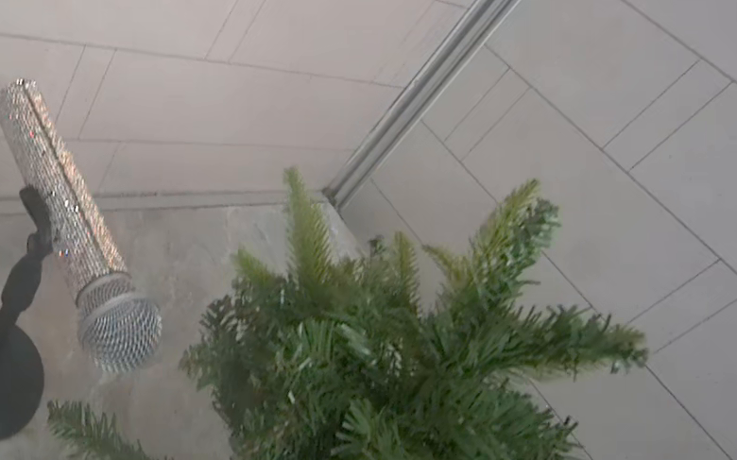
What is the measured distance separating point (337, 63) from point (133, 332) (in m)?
0.58

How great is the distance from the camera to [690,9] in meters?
0.85

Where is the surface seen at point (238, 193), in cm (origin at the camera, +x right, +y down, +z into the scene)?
(-18.5, -4.7, 90.0)

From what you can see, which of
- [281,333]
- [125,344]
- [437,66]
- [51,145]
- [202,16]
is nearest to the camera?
[125,344]

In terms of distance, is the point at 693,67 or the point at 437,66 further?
the point at 437,66

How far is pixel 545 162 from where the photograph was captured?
3.099 feet

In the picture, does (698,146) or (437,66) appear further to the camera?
(437,66)

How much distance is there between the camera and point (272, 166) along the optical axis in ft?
3.13

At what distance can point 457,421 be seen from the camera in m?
0.37

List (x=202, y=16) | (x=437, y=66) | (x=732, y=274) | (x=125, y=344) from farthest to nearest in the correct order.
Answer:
(x=437, y=66)
(x=732, y=274)
(x=202, y=16)
(x=125, y=344)

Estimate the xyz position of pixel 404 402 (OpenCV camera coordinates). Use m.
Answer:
(0.013, 0.085, 0.374)

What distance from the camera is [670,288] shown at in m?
0.88

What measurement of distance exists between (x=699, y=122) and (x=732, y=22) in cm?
10.1

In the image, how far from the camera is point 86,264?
35.2 cm

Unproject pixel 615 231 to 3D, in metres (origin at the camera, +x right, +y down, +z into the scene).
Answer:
(0.268, -0.003, 0.908)

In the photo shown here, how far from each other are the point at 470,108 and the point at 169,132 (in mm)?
445

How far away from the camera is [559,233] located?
0.94 meters

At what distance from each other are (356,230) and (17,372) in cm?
68.0

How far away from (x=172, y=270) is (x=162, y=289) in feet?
0.12

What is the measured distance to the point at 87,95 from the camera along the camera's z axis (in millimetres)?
621

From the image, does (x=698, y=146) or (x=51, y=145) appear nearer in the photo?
(x=51, y=145)

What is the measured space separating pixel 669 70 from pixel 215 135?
1.690 ft

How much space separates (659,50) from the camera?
0.86m
